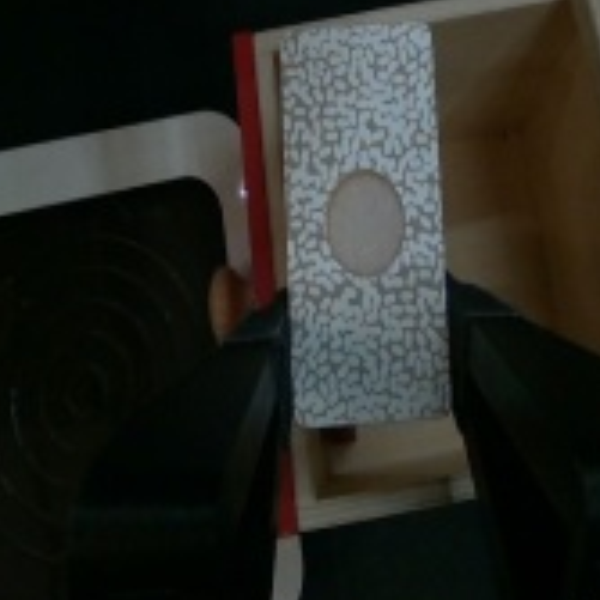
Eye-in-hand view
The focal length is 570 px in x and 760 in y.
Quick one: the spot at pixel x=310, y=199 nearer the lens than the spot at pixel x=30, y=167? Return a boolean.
True
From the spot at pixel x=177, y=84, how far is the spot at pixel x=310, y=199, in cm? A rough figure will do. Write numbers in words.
Fifteen centimetres
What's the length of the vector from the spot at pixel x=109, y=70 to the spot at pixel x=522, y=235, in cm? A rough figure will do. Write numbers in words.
Nineteen centimetres
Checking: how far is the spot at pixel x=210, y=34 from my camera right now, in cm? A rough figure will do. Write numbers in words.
Twenty-six centimetres
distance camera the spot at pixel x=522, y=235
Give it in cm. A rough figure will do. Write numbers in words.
Twenty-four centimetres
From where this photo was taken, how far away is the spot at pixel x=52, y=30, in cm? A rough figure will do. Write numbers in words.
Twenty-six centimetres
